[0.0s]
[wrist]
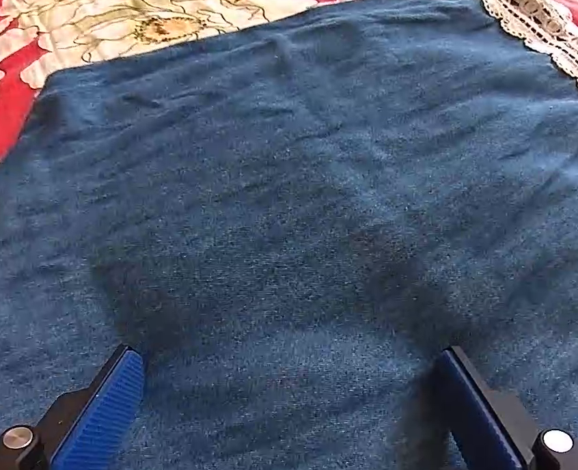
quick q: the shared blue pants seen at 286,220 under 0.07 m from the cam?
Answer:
no
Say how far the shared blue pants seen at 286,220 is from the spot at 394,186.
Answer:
0.038 m
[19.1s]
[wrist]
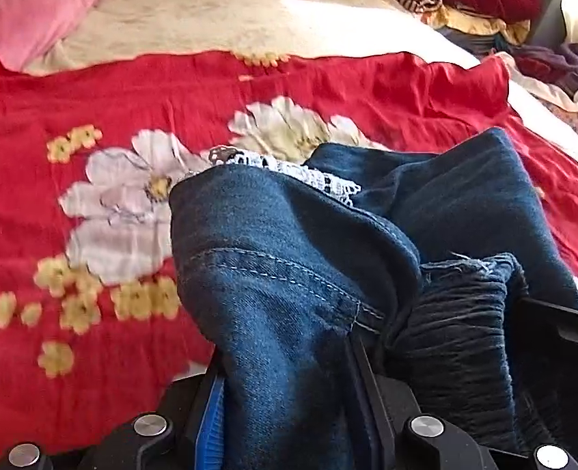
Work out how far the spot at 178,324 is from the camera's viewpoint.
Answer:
0.219 m
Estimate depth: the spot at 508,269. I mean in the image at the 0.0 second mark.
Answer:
0.117 m
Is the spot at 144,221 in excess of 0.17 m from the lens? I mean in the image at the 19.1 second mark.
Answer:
yes
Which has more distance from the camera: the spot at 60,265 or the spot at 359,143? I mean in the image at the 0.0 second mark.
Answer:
the spot at 359,143
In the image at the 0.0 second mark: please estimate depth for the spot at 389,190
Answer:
0.133 m
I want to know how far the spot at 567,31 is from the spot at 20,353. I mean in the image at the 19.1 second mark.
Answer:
2.104 m
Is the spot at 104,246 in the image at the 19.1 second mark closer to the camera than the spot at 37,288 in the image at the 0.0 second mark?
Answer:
no
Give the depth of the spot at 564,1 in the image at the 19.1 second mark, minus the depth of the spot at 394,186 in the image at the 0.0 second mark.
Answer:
1.233 m
